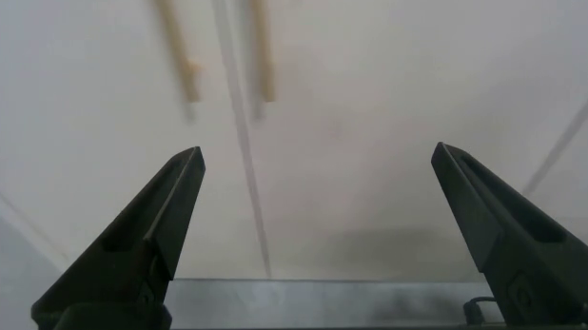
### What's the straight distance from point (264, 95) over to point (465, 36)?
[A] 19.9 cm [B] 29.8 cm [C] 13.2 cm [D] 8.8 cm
[A]

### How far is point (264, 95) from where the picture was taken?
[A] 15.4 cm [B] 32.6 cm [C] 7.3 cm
[B]

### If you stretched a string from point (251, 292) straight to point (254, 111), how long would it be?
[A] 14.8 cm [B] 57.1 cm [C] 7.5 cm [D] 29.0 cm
[B]

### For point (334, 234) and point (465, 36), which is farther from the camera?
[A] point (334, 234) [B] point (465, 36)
[A]

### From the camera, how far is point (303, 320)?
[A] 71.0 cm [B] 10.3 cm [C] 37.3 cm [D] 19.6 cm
[A]

